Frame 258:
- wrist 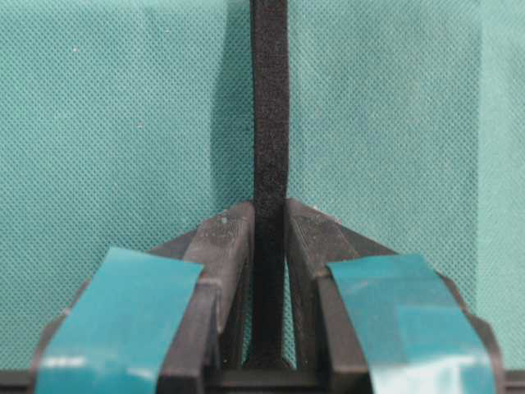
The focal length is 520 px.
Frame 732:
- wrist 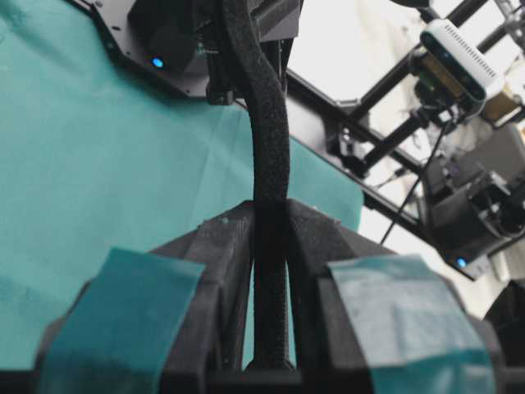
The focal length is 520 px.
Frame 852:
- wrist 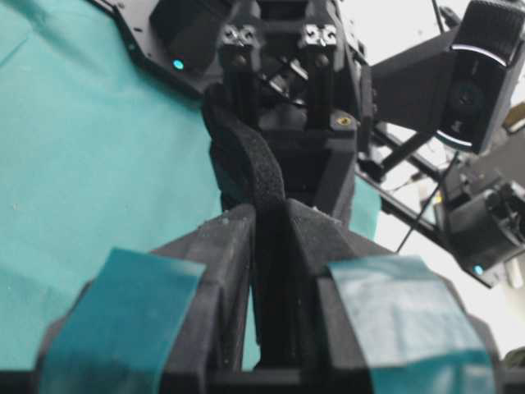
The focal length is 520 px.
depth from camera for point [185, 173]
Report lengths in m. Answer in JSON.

{"value_m": 0.519}

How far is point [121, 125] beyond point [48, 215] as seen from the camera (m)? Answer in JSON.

{"value_m": 0.107}

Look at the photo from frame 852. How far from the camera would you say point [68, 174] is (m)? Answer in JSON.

{"value_m": 0.429}

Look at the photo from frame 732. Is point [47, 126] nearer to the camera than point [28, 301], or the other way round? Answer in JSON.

{"value": "point [28, 301]"}

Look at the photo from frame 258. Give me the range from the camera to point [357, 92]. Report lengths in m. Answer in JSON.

{"value_m": 0.147}

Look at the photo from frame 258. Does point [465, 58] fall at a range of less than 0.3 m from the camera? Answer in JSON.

{"value": true}

